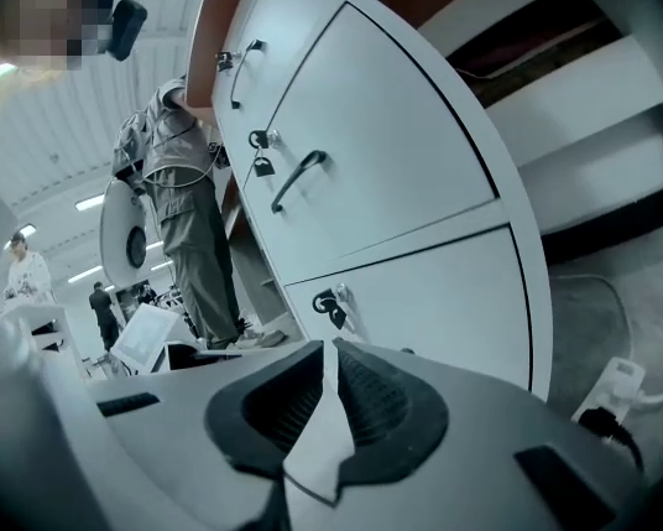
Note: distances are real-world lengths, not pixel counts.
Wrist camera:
As the crow flies, the spot at (x=445, y=307) to the spot at (x=318, y=155) is 14.8 cm.
Between the spot at (x=448, y=259) and the spot at (x=387, y=254), the lens is nearest to the spot at (x=448, y=259).
In camera coordinates, the spot at (x=445, y=307) has a depth of 11.7 cm.
The camera sees the spot at (x=390, y=116) at a depth of 9.0 cm.
Going straight from the spot at (x=390, y=116) to the spot at (x=448, y=259) covers 9.5 cm.
Of the spot at (x=318, y=155) and the spot at (x=278, y=162), the one sitting further away is the spot at (x=278, y=162).
